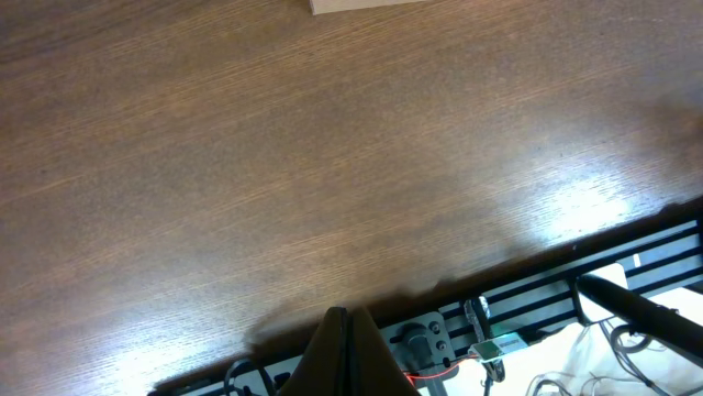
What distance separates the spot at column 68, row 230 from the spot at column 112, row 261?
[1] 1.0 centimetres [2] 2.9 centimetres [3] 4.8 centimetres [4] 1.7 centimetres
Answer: [3] 4.8 centimetres
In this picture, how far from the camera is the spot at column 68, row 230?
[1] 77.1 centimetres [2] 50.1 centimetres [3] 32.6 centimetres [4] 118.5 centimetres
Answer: [3] 32.6 centimetres
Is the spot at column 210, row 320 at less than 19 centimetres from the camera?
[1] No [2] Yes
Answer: [1] No
